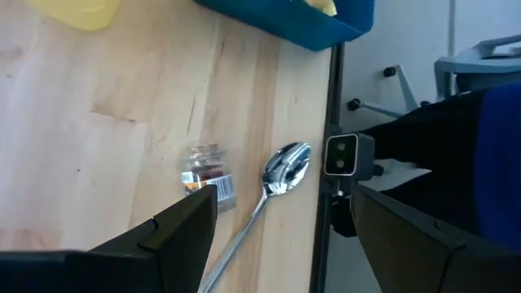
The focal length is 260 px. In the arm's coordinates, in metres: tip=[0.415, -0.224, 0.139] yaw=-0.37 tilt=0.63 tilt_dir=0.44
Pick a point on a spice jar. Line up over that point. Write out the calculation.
Spice jar: at (208, 172)
Spot straight below the gripper: (201, 184)
Gap right in the image ≈ -0.003 m
Gap up in the image ≈ 0.010 m
Image right, in the arm's axes = (cos(yaw), sin(yaw)) = (cos(-0.37), sin(-0.37)) = (0.932, -0.362)
Image up, in the arm's axes = (-sin(yaw), cos(yaw)) = (0.362, 0.932)
Move = gap right × image right + gap up × image up = -0.003 × (0.932, -0.362) + 0.010 × (0.362, 0.932) = (0.001, 0.010) m
Target = tip + move = (0.415, -0.224) + (0.001, 0.010) = (0.416, -0.214) m
Distance to move = √(0.001² + 0.010²) = 0.010 m
Lined up to begin with (within 0.02 m)? 0.010 < 0.02, so yes
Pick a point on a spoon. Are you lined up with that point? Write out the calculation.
Spoon: at (277, 181)
Spot straight below the gripper: (201, 184)
Gap right in the image ≈ 0.072 m
Gap up in the image ≈ 0.001 m
Image right, in the arm's axes = (cos(yaw), sin(yaw)) = (cos(-0.37), sin(-0.37)) = (0.932, -0.362)
Image up, in the arm's axes = (-sin(yaw), cos(yaw)) = (0.362, 0.932)
Move = gap right × image right + gap up × image up = 0.072 × (0.932, -0.362) + 0.001 × (0.362, 0.932) = (0.067, -0.025) m
Target = tip + move = (0.415, -0.224) + (0.067, -0.025) = (0.482, -0.249) m
Distance to move = √(0.067² + (-0.025)²) = 0.072 m
Lined up (within 0.02 m)? 0.072 ≥ 0.02, so no
